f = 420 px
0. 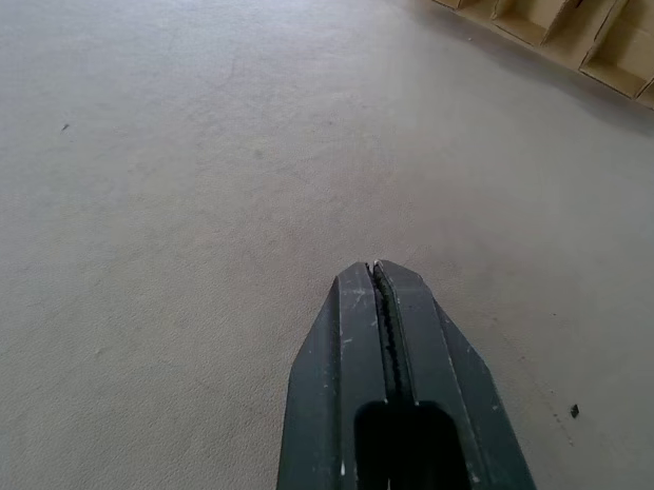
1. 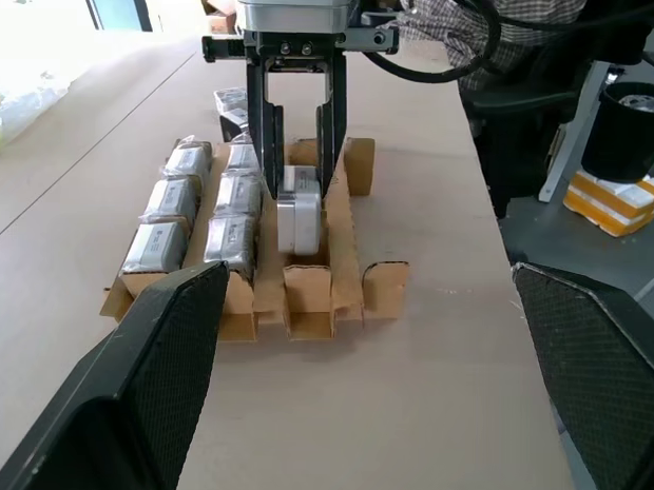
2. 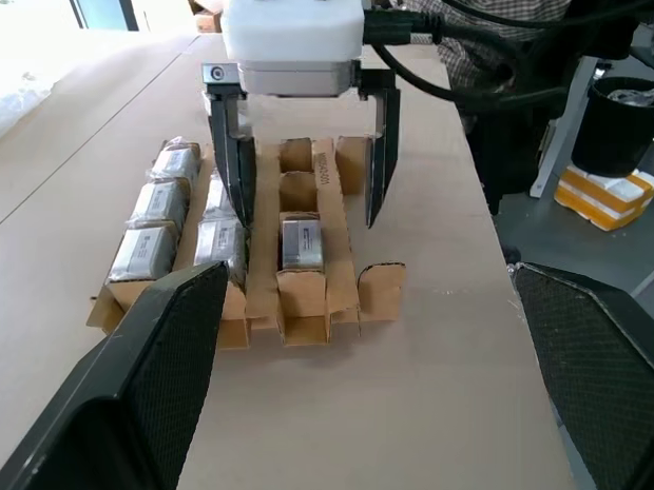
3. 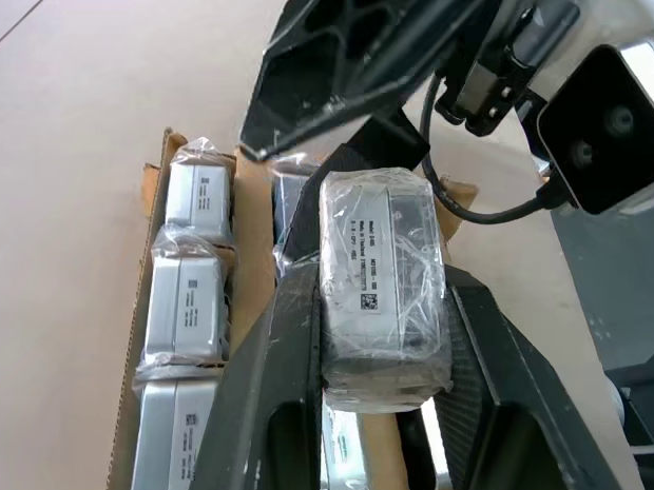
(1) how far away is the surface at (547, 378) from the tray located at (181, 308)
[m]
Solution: About 0.129 m.
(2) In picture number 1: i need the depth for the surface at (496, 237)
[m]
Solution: I'd say 0.303 m.
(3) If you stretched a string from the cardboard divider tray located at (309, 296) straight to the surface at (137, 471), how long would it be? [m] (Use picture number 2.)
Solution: They're about 0.162 m apart.
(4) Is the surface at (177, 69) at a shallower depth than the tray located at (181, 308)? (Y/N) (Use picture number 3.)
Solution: N
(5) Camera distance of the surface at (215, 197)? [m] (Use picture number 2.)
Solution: 0.260 m or so.
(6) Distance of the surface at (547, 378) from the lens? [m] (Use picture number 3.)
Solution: 0.062 m.
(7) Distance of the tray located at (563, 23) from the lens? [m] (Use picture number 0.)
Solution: The depth is 0.181 m.
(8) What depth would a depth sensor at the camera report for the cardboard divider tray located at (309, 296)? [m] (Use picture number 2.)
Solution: The depth is 0.223 m.
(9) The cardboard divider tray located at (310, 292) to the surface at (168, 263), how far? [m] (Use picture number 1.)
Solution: roughly 0.081 m
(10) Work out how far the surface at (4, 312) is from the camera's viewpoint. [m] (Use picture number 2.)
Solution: The camera is 0.260 m from the surface at (4, 312).
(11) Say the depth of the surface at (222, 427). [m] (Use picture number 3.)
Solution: 0.058 m or so.
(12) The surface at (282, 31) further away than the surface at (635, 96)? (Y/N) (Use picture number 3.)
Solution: N
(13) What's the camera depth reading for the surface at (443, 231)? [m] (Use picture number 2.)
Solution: That's 0.307 m.
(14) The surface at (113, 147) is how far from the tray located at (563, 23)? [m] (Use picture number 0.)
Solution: roughly 0.191 m
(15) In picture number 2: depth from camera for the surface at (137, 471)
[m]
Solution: Depth: 0.062 m.
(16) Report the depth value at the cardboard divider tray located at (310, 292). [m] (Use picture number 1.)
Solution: 0.227 m.
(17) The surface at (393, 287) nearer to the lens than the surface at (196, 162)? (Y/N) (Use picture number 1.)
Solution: Y
